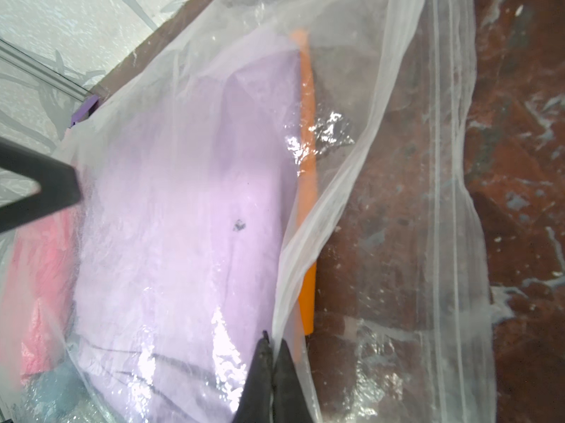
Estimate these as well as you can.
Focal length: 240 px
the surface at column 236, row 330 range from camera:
139 millimetres.
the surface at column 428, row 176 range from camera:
151 millimetres.
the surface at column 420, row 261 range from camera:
143 millimetres.
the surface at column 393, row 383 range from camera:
135 millimetres.
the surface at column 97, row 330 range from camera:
185 millimetres.
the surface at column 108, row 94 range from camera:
531 millimetres.
